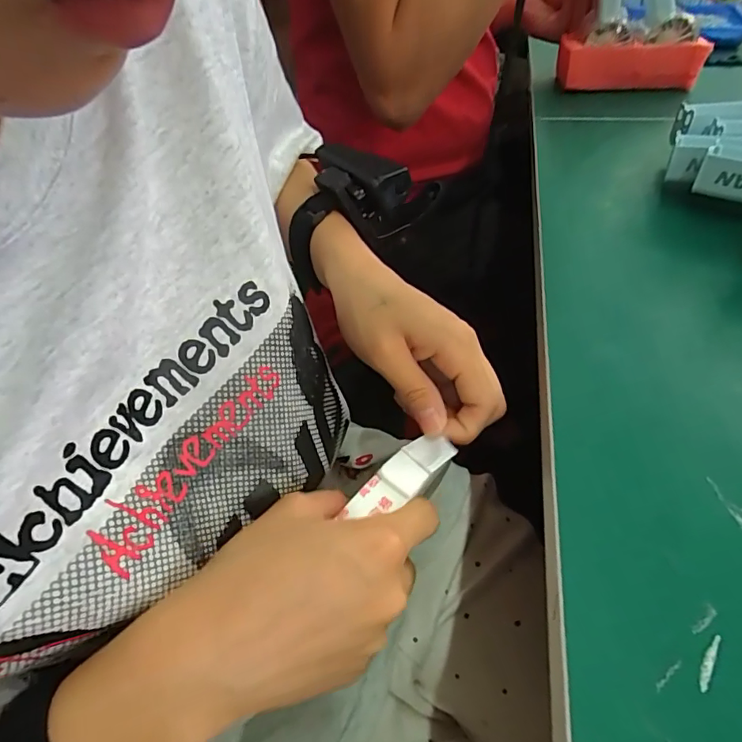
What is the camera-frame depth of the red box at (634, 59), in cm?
56.6
